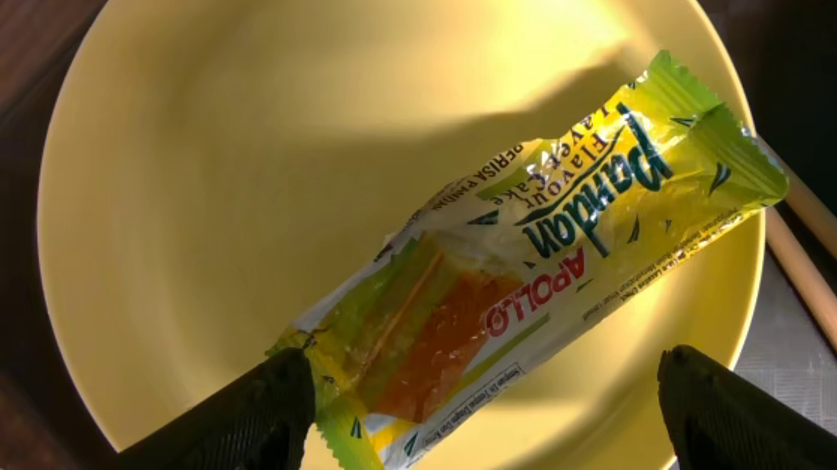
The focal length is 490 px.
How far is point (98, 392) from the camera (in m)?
0.127
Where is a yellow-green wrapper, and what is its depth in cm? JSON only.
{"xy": [560, 228], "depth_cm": 10.9}
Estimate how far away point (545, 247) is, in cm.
10.9
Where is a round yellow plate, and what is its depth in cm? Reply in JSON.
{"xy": [315, 66], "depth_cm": 14.4}
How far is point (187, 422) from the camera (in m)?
0.064
